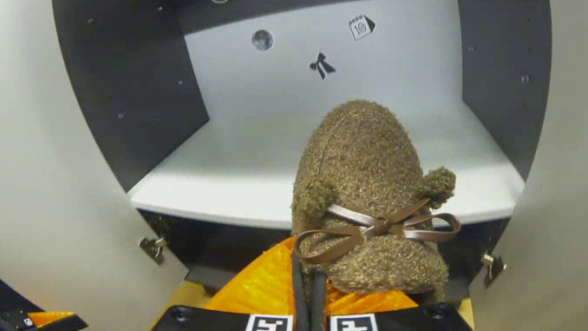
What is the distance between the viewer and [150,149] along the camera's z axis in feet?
1.325

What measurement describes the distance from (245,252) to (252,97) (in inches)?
12.59

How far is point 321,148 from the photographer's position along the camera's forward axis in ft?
0.451

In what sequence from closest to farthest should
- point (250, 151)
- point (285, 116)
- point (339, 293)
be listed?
1. point (339, 293)
2. point (250, 151)
3. point (285, 116)

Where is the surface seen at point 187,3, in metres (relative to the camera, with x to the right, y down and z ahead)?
(-0.207, -0.331, 0.406)

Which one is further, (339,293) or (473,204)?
(473,204)

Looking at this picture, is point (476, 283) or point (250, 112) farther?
point (250, 112)

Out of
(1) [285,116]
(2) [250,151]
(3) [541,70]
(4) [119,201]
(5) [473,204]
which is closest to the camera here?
(3) [541,70]

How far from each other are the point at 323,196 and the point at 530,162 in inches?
8.56

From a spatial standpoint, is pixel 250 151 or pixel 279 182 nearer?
pixel 279 182

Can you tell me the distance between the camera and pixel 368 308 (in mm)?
86

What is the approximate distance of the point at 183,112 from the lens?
18.91 inches

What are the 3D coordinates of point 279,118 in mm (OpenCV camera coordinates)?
(-27, -96, 500)

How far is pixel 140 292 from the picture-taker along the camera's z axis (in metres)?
0.322

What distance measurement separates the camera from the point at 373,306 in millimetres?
87

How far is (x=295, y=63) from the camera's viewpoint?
0.442 meters

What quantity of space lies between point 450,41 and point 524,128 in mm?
244

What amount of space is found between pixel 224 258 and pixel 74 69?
1.318ft

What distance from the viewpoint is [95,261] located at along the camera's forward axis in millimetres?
271

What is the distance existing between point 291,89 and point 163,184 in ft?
0.928

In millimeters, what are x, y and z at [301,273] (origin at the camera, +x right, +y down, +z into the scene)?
(2, 51, 107)

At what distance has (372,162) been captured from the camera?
0.427ft

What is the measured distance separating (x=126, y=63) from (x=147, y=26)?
0.303 ft
